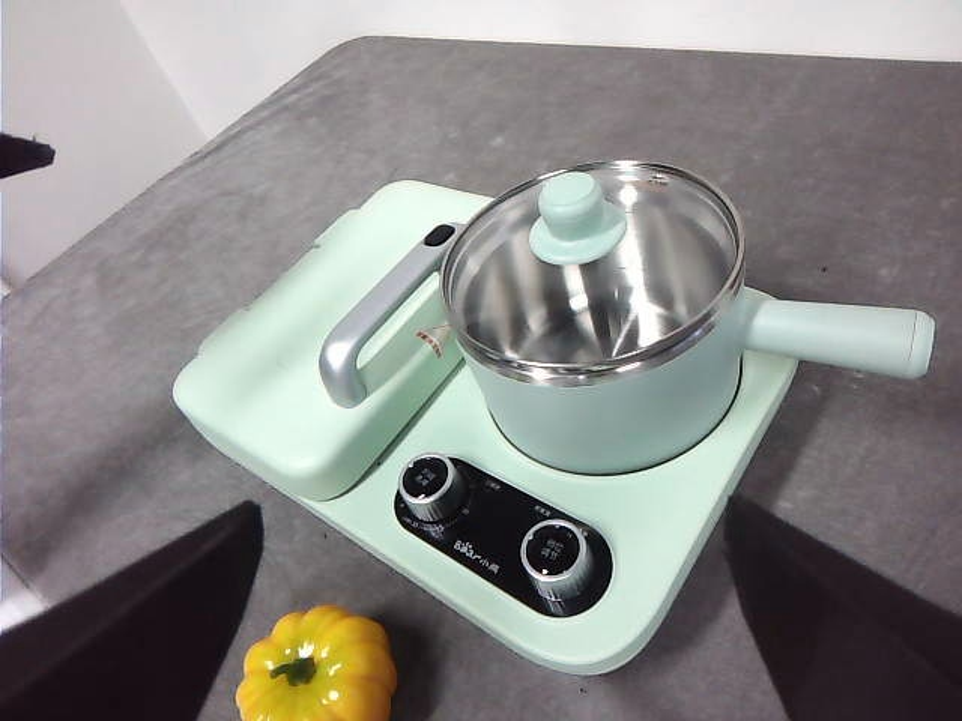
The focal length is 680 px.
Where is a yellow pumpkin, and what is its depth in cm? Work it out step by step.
Location: (322, 667)
Edges: (244, 663), (393, 663)
Span in the image = 393 − 244 = 149 px
Physical span ≈ 7.7 cm
Depth = focal length × physical span / span in the image = 680 × 7.7 / 149 = 35.1 cm
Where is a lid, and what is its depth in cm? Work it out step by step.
Location: (589, 274)
Edges: (448, 308), (740, 235)
Span in the image = √((740 − 448)² + (308 − 235)²) = 301 px
Physical span ≈ 15.3 cm
Depth = focal length × physical span / span in the image = 680 × 15.3 / 301 = 34.6 cm
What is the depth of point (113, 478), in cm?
54.5
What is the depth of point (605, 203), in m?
0.33
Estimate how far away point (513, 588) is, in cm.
33.9
